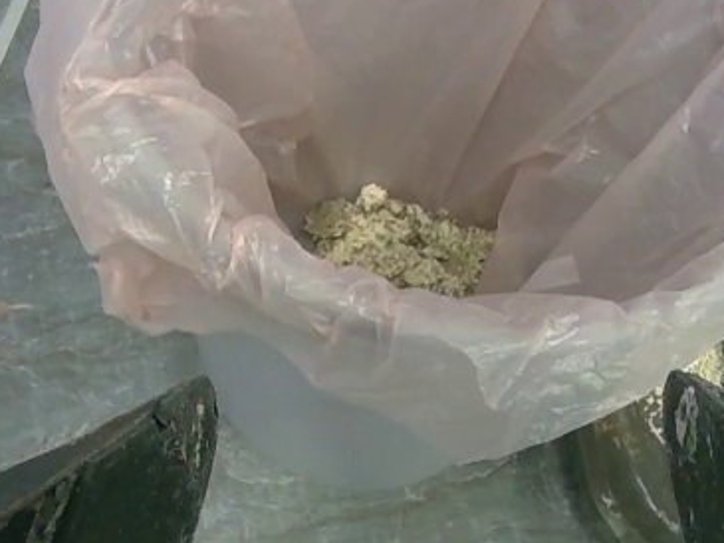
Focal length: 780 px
The actual distance between the spot at (x=44, y=490) and the spot at (x=413, y=195) is close to 17 inches.
Comparing the spot at (x=242, y=236) with the spot at (x=44, y=490), the nearer to the camera is the spot at (x=44, y=490).
The range from the camera to the spot at (x=155, y=337) is 18 inches.
The spot at (x=413, y=195) has a depth from the camera of 20 inches.
The z-distance from the camera to the spot at (x=354, y=244) is 20 inches.
In this image, the depth of the spot at (x=239, y=385) is roughly 15 inches.
